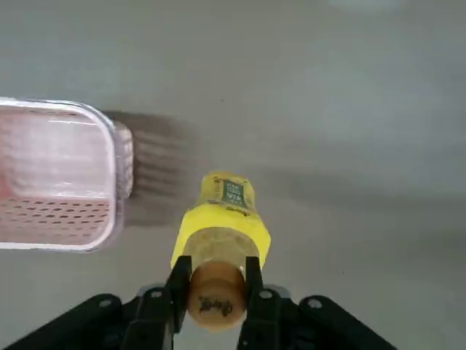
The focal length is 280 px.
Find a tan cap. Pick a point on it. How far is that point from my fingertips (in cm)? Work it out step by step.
Where the fingertips would meet: at (219, 270), depth ≈ 15.6 cm
Tan cap: at (217, 289), depth ≈ 13.4 cm
Ahead = object depth - fingertip depth = 13.4 - 15.6 = -2.2 cm
Right of the fingertips ≈ 0.0 cm
Down from the fingertips ≈ 0.2 cm
Straight-line distance = √(ahead² + right² + down²) = √((-2.2)² + 0.0² + 0.2²) = 2.2 cm
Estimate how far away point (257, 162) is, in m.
0.553
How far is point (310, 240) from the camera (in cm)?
59.9
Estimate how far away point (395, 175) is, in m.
0.584
